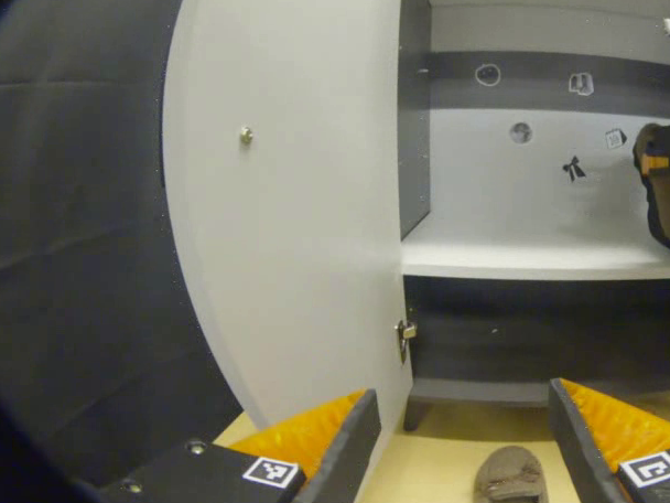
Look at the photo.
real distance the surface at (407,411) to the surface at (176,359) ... 27.4 in
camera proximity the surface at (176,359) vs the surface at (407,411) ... the surface at (407,411)
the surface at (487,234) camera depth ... 16.0 in
